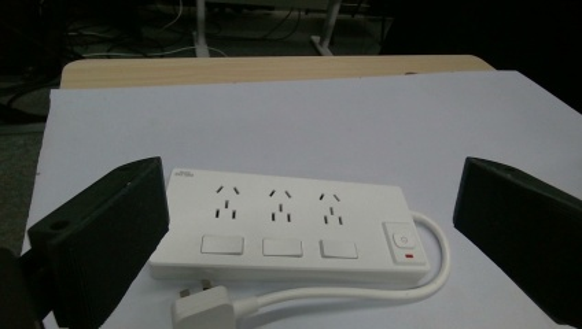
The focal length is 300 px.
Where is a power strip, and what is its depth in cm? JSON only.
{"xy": [288, 226], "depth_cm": 23.6}
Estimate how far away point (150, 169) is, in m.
0.08
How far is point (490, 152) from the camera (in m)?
0.40
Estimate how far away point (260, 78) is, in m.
0.44
